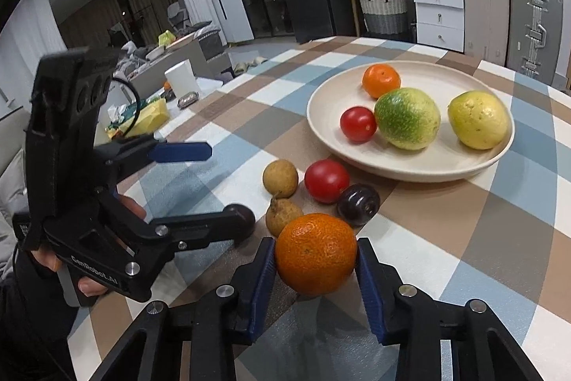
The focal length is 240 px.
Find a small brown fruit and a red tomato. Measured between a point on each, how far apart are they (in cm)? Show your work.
Small brown fruit: pixel (280, 179), depth ~ 18.4 cm
Red tomato: pixel (326, 178), depth ~ 17.3 cm
Offset across the image ~ 3.5 cm
Depth offset = 18.4 - 17.3 = 1.1 cm
Total distance = sqrt(offset across the image**2 + depth offset**2) = sqrt(3.5**2 + 1.1**2) = 3.7 cm
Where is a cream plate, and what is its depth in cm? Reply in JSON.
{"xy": [446, 160], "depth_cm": 19.0}
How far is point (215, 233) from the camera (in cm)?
13.5
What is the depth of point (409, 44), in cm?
41.9
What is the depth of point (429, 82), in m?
0.273
